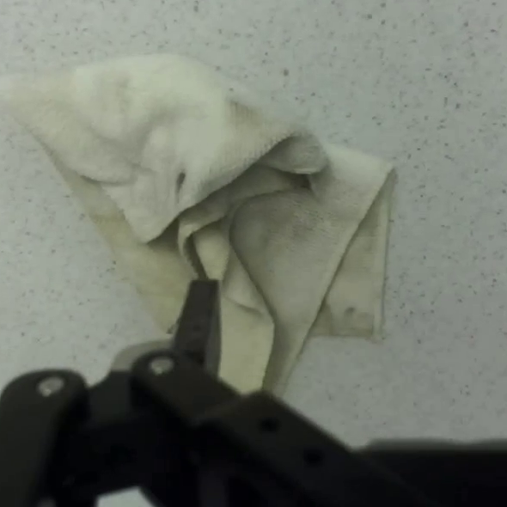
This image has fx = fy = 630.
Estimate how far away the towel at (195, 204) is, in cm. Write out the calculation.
Real size ≈ 11.8 cm
Edges: (116, 259), (306, 129)
Size in the image = √((306 - 116)² + (259 - 129)²) = 230 px
Depth = focal length × real size / size in the image = 630 × 11.8 / 230 = 32.3 cm
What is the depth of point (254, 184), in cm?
30.3
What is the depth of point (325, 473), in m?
0.08
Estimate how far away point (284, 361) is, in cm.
34.7
